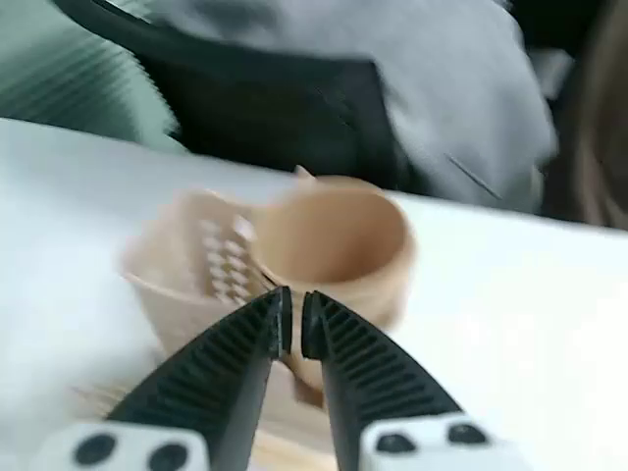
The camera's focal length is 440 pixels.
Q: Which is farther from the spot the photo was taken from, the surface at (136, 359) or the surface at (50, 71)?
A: The surface at (50, 71) is further.
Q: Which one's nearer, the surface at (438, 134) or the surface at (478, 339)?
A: The surface at (478, 339) is in front.
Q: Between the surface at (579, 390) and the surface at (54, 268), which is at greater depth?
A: Farther: the surface at (54, 268)
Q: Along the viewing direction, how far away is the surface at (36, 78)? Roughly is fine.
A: Approximately 83 cm.
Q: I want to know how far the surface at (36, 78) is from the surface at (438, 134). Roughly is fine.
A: The distance is about 77 cm.
